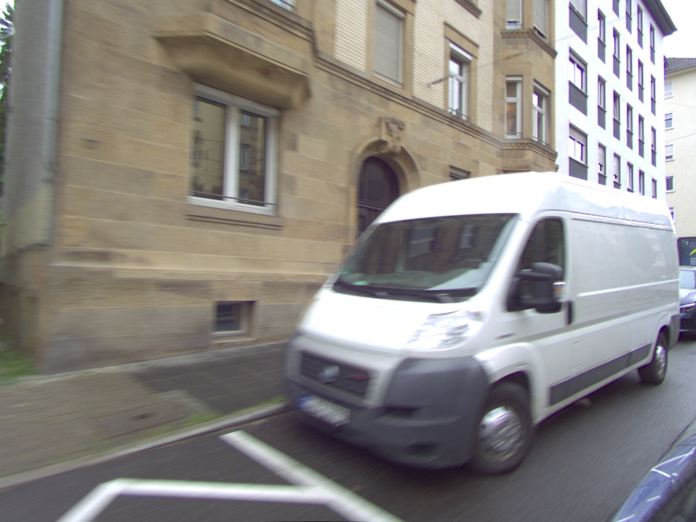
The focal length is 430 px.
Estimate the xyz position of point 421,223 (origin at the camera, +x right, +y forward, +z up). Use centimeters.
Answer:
(74, 444, 37)

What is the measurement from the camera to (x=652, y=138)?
25343 millimetres

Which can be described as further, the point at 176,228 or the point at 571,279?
the point at 176,228

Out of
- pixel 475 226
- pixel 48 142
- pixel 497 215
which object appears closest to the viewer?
pixel 497 215

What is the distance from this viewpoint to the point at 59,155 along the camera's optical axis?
218 inches

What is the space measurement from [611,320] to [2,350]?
969 centimetres

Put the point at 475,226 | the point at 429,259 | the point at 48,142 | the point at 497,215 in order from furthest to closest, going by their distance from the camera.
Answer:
the point at 48,142 → the point at 429,259 → the point at 475,226 → the point at 497,215

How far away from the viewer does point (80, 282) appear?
540cm

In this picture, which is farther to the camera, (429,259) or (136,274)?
(136,274)

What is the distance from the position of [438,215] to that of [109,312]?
4450 millimetres

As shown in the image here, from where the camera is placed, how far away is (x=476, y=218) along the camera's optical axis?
12.9ft

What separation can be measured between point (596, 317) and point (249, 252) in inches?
199

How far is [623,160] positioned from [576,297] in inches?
845

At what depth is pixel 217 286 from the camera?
22.1 ft

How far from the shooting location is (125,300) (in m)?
5.77

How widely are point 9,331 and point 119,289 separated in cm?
404

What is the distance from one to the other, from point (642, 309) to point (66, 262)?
7025 millimetres

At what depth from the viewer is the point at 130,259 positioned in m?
5.87

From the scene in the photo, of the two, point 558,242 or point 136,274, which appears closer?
point 558,242

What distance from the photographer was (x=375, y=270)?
5062mm

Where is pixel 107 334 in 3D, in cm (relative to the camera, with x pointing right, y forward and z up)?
(-323, 558, -94)

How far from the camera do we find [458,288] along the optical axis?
3.51 metres

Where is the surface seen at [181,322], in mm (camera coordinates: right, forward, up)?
(-2499, 6324, -886)
